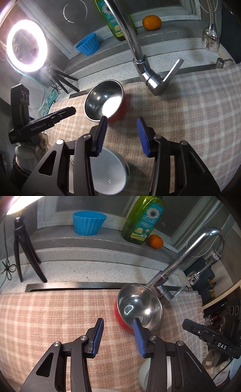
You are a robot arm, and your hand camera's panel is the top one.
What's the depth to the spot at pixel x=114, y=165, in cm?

approximately 13.8 centimetres

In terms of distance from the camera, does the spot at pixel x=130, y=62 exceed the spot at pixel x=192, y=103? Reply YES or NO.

YES

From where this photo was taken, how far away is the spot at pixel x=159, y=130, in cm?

approximately 17.4 centimetres

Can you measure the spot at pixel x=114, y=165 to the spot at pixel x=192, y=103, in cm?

approximately 21.0 centimetres

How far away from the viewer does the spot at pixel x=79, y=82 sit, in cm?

approximately 46.3 centimetres

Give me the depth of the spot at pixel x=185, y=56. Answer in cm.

approximately 25.5 centimetres

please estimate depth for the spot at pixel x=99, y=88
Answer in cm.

approximately 24.3 centimetres

